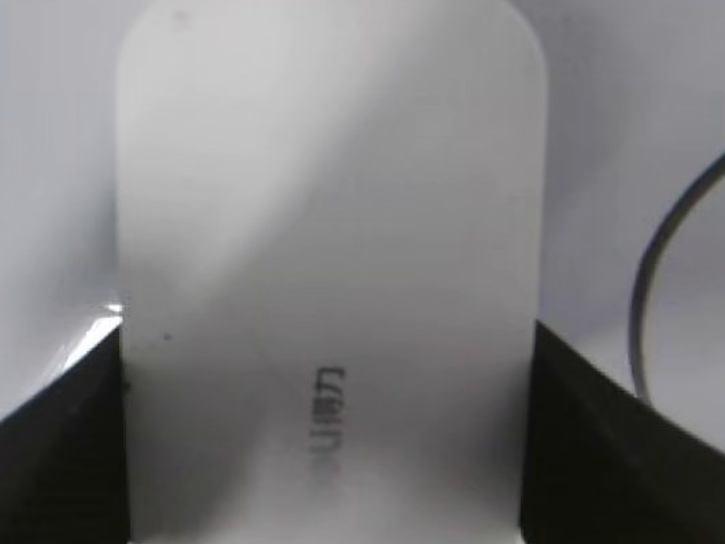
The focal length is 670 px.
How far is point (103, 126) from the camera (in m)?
0.14
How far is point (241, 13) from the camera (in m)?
0.09
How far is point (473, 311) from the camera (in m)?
0.10
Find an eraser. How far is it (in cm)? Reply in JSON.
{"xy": [328, 217], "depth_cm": 9.8}
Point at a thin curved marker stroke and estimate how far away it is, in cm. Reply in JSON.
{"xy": [646, 270], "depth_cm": 14.7}
